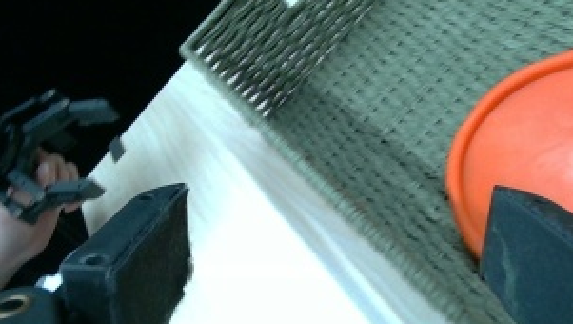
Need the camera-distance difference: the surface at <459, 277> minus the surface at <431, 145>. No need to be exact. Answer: -5 cm
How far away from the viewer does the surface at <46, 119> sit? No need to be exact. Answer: 40 cm
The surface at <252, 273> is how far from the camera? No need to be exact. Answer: 34 cm
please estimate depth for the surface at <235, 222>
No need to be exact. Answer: 38 cm
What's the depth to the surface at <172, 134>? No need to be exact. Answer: 51 cm
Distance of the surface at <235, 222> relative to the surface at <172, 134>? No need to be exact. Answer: 19 cm
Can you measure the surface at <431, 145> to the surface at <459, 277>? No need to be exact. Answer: 9 cm
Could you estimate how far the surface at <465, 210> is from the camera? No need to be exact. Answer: 23 cm
